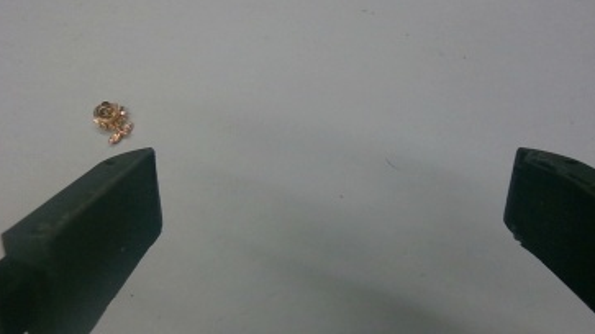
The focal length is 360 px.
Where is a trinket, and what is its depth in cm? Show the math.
Pixel: (112, 120)
Endpoints: (100, 128), (127, 110)
Size in pixels = sqrt((127 - 100)^2 + (128 - 110)^2) = 32 px
Real size: about 1.5 cm
Distance from the camera = focal length * real size / size in pixels = 360 * 1.5 / 32 = 16.9 cm
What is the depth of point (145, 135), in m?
0.171
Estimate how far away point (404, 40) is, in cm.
19.8
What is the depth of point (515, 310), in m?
0.126
